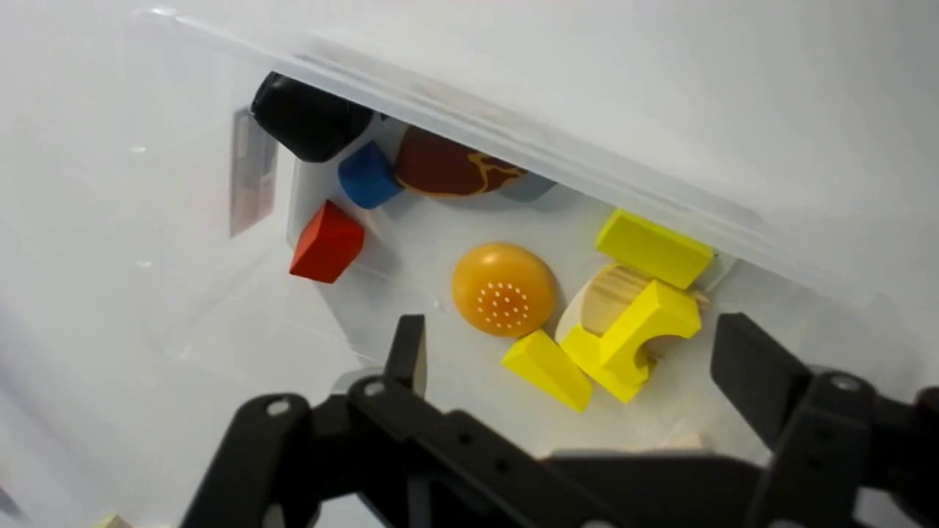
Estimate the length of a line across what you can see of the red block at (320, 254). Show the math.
Physical size: about 5.1 cm
Edges: (303, 277), (350, 216)
Size in the image = sqrt((350 - 303)^2 + (277 - 216)^2) = 77 px
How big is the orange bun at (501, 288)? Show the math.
Physical size: about 7.2 cm
Edges: (462, 256), (544, 323)
Size in the image = sqrt((544 - 462)^2 + (323 - 256)^2) = 106 px
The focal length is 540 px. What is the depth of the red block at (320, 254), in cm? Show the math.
Distance = focal length * physical size / size in the image = 540 * 5.1 / 77 = 35.8 cm
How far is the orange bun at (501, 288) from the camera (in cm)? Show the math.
Distance = focal length * physical size / size in the image = 540 * 7.2 / 106 = 36.7 cm
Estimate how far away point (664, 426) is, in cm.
41.6
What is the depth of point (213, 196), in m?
0.39
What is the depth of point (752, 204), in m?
0.31
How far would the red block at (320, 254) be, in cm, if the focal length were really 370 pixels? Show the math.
Distance = focal length * physical size / size in the image = 370 * 5.1 / 77 = 24.5 cm
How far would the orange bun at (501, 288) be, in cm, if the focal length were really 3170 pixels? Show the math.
Distance = focal length * physical size / size in the image = 3170 * 7.2 / 106 = 215.3 cm
